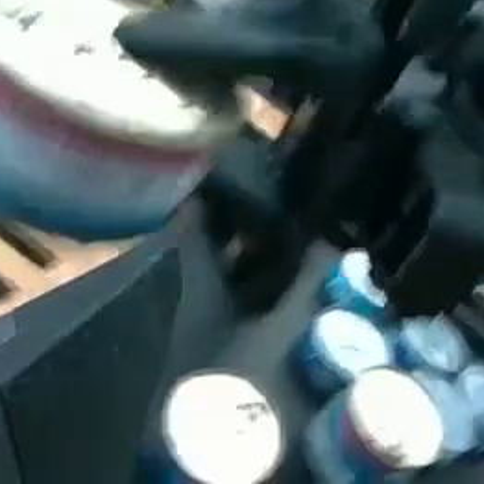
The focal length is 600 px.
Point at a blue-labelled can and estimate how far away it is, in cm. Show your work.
Location: (344, 348)
Endpoints: (298, 369), (376, 327)
Size in pixels = √((376 - 298)² + (369 - 327)²) = 89 px
Actual size ≈ 8.9 cm
Distance = focal length · actual size / size in pixels = 600 · 8.9 / 89 = 60.0 cm
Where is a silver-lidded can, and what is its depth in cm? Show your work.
Location: (375, 429)
Endpoints: (304, 431), (441, 421)
Size in pixels = √((441 - 304)² + (431 - 421)²) = 137 px
Actual size ≈ 11.4 cm
Distance = focal length · actual size / size in pixels = 600 · 11.4 / 137 = 49.9 cm
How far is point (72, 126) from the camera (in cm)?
14.1
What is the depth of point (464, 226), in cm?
20.9
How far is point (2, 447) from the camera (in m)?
0.058
